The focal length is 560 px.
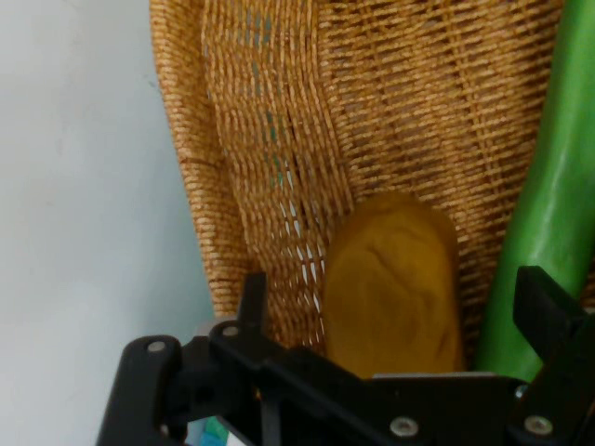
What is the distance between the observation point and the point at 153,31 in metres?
0.210

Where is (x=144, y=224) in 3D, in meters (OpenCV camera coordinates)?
(-0.113, 0.002, 0.415)

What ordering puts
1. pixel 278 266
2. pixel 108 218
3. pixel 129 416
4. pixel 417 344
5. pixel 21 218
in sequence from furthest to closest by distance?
pixel 108 218 > pixel 21 218 > pixel 278 266 > pixel 417 344 > pixel 129 416

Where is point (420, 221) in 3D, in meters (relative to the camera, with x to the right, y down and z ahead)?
(0.044, 0.000, 0.201)

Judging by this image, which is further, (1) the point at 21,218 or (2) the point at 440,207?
(1) the point at 21,218

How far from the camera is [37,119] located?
33.8 cm

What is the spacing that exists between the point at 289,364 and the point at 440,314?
0.090m

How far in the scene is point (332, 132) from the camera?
25.3cm

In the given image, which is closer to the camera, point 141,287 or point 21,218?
point 21,218

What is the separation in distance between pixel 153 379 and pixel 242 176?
0.408ft

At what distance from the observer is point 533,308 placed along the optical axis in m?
0.169

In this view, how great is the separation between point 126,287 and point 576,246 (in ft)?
1.003

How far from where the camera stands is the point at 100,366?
1.310ft

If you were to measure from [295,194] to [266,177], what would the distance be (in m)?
0.016

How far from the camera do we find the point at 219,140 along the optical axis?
0.225 metres

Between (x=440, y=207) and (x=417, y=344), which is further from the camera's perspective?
(x=440, y=207)

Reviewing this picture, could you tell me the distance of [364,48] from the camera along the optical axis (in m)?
0.254

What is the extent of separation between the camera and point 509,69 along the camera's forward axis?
0.232m

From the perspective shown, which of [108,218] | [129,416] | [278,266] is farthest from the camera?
[108,218]

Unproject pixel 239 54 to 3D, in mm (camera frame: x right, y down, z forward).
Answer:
(-26, -74, 247)

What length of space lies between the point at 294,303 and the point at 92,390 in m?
0.236

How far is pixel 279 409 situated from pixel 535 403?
0.050 m

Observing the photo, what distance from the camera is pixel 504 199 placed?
23.1cm
